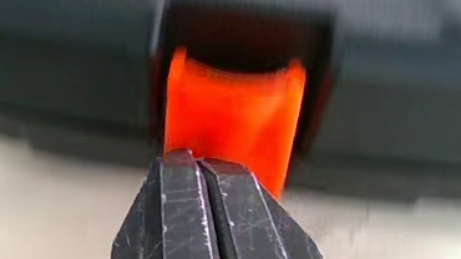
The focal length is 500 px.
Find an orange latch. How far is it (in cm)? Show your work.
Pixel: (229, 116)
Edges: (166, 104), (295, 130)
Size in pixels = √((295 - 166)² + (130 - 104)²) = 132 px
Actual size ≈ 2.8 cm
Depth = focal length × actual size / size in pixels = 500 × 2.8 / 132 = 10.6 cm
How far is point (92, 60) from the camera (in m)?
0.108
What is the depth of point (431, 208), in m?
0.144
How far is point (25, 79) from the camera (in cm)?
11.8
